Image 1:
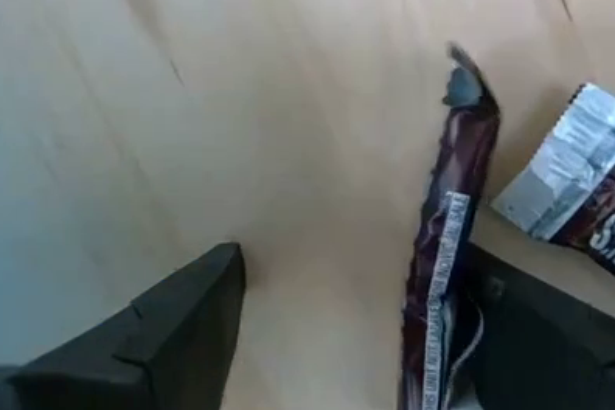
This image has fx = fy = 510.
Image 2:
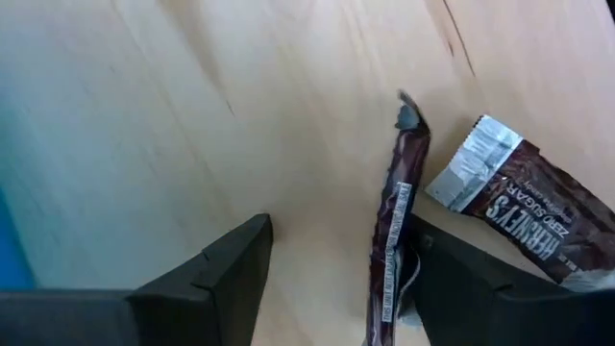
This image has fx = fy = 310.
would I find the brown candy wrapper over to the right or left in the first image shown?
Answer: right
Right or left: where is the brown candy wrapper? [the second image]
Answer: right
